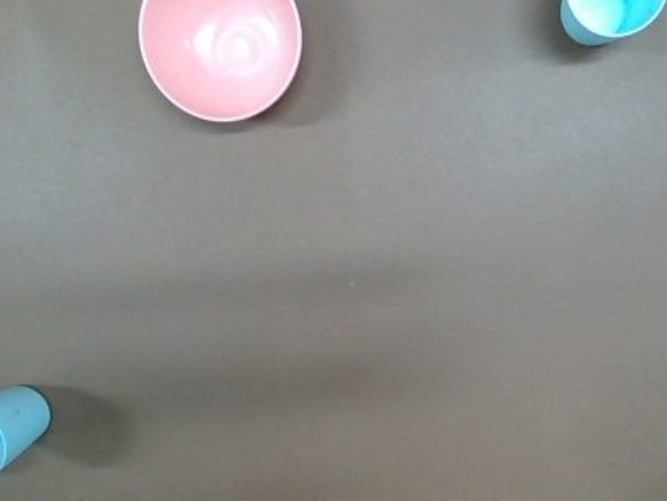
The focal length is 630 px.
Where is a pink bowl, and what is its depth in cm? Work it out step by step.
Position in the image: (218, 20)
Edge pixels: (139, 33), (301, 33)
Apparent span = 301 − 139 = 162 px
True span ≈ 13.4 cm
Distance from the camera = focal length × true span / apparent span = 630 × 13.4 / 162 = 52.1 cm
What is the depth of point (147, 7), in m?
0.511
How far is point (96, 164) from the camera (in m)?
0.577
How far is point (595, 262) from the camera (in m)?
0.573
